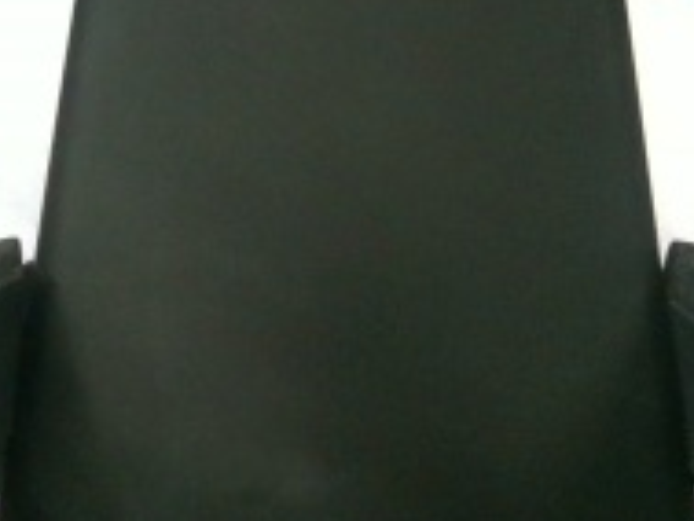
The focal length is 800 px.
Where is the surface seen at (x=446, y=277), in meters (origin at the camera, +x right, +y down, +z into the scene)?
(0.010, 0.002, 0.087)

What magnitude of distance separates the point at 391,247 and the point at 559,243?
0.018 meters

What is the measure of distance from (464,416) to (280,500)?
0.020m

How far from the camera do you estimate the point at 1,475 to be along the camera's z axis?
3.21 inches

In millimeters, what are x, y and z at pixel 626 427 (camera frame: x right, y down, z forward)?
(28, 17, 85)

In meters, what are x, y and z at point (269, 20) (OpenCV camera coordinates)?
(-0.010, -0.029, 0.096)

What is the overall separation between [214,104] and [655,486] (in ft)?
0.204

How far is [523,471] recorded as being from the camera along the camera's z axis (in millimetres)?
82

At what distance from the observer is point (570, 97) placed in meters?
0.094

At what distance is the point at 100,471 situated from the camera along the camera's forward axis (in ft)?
0.266

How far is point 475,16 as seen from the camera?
0.317 ft

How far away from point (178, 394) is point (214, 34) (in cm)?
4.4

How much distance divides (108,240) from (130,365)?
0.014m

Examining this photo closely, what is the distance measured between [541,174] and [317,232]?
0.026m

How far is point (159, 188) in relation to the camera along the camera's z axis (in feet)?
0.292

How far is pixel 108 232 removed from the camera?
3.43 inches

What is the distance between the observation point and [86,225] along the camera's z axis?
8.8cm

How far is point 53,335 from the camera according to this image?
84mm
